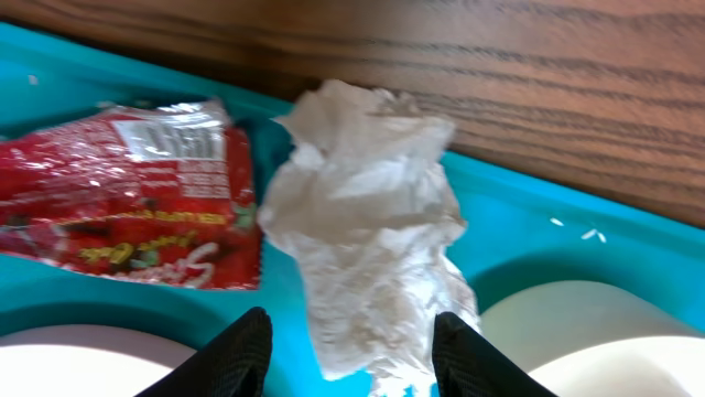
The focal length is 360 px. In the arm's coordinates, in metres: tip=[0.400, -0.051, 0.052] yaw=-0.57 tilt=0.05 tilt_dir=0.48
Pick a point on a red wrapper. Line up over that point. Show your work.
Red wrapper: at (128, 192)
Where the gripper would land: (350, 281)
Offset right in the picture: about -0.078 m
Offset up in the picture: about 0.021 m
Picture right, in the arm's axes = (cos(yaw), sin(yaw)) = (cos(-0.57), sin(-0.57)) = (0.842, -0.540)
Picture up, in the arm's axes = (-sin(yaw), cos(yaw)) = (0.540, 0.842)
Move = offset right * picture right + offset up * picture up = -0.078 * (0.842, -0.540) + 0.021 * (0.540, 0.842) = (-0.054, 0.060) m
Goal = tip + move = (0.400, -0.051) + (-0.054, 0.060) = (0.346, 0.009) m
Length of the move = sqrt((-0.054)^2 + 0.060^2) = 0.081 m
Lined up before moving (within 0.02 m)? 0.081 >= 0.02, so no
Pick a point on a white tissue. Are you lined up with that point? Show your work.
White tissue: at (360, 215)
Where the gripper would land: (350, 281)
Offset right in the picture: about 0.003 m
Offset up in the picture: about 0.021 m
Picture right, in the arm's axes = (cos(yaw), sin(yaw)) = (cos(-0.57), sin(-0.57)) = (0.842, -0.540)
Picture up, in the arm's axes = (-sin(yaw), cos(yaw)) = (0.540, 0.842)
Move = offset right * picture right + offset up * picture up = 0.003 * (0.842, -0.540) + 0.021 * (0.540, 0.842) = (0.014, 0.016) m
Goal = tip + move = (0.400, -0.051) + (0.014, 0.016) = (0.414, -0.035) m
Length of the move = sqrt(0.014^2 + 0.016^2) = 0.021 m
Lined up (within 0.02 m)? 0.021 >= 0.02, so no
